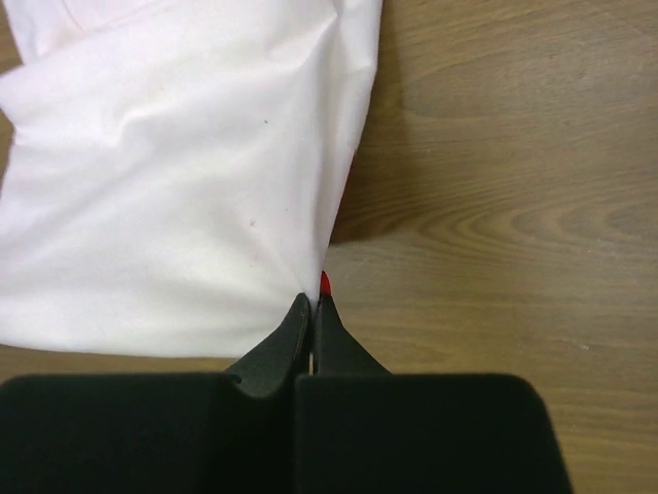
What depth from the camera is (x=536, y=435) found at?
0.102ft

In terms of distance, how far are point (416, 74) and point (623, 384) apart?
19.0 cm

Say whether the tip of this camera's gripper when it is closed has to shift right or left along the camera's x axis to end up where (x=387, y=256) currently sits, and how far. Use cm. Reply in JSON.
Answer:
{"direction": "right", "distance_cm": 3.8}

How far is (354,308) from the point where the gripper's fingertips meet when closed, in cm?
10.2

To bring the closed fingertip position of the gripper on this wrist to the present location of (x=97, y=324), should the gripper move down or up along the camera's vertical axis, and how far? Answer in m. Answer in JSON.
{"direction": "down", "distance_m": 0.026}

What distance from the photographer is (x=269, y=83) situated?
0.699 ft

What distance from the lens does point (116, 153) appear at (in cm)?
24.7

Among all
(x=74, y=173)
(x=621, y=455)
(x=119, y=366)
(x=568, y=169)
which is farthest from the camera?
(x=119, y=366)

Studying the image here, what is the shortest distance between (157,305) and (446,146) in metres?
0.182

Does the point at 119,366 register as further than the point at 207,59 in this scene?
Yes

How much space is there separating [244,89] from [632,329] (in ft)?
0.769

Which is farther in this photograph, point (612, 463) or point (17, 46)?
point (17, 46)

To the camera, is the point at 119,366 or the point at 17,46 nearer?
the point at 17,46

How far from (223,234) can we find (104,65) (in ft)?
0.431

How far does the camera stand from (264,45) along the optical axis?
213mm

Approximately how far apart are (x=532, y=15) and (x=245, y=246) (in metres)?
0.176

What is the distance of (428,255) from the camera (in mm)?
224

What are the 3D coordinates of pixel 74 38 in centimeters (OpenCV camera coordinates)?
(-16.3, -13.3, 25.3)

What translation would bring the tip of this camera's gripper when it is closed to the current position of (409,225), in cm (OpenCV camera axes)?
(4.9, -3.2, 7.4)

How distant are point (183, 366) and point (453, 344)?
19.9cm

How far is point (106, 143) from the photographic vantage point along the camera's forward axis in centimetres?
24.9

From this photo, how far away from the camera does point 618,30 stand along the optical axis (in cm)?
17.1

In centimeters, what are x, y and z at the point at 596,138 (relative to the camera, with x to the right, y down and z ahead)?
(12.1, -5.1, 18.3)

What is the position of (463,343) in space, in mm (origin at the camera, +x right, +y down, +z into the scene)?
(75, 54, 230)

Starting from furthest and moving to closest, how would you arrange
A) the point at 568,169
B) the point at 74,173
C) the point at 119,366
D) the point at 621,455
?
the point at 119,366
the point at 74,173
the point at 621,455
the point at 568,169

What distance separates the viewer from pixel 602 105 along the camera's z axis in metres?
0.179

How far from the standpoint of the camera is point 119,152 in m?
0.246
